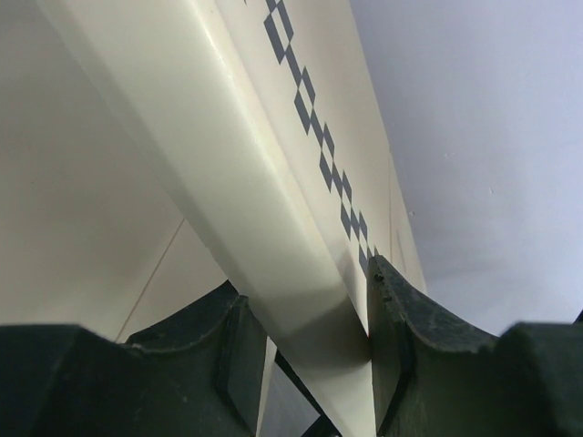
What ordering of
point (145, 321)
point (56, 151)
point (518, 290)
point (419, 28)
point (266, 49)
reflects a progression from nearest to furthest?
point (266, 49)
point (56, 151)
point (145, 321)
point (419, 28)
point (518, 290)

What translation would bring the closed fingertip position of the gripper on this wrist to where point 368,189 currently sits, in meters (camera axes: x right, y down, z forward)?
(0.031, -0.034, 0.052)

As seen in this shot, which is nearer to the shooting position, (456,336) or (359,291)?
(456,336)

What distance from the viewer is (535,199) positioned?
46.6 centimetres

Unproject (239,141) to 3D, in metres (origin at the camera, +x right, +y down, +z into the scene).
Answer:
(-0.011, -0.016, 0.083)

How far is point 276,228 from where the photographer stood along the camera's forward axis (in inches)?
3.67

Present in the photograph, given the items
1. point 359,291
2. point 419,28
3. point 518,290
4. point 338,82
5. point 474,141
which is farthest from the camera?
point 518,290

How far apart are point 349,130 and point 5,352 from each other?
0.17 meters

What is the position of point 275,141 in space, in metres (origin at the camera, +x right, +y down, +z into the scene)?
(-0.003, -0.017, 0.087)

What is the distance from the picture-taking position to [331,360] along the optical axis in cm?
11.6

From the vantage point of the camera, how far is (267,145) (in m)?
0.09

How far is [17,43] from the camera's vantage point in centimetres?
28.1

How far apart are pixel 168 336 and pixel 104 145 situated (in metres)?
0.30

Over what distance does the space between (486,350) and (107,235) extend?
317 millimetres

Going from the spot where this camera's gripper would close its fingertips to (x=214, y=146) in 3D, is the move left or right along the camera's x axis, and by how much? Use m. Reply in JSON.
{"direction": "left", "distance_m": 0.025}

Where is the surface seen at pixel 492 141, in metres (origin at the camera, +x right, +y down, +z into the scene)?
(0.238, -0.091, 0.449)

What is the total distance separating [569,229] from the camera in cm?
47.2

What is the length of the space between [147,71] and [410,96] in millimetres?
423

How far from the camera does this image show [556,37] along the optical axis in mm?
390

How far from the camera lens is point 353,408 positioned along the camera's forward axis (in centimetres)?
12.9

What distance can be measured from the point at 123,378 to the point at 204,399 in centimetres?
2.3

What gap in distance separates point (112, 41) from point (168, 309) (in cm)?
31.3

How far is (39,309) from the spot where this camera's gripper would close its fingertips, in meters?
0.20

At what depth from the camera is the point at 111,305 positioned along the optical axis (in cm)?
30.0

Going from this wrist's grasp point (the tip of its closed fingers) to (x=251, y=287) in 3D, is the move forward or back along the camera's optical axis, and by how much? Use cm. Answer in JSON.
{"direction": "back", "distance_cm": 4.7}

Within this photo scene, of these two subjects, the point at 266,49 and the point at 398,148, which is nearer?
the point at 266,49
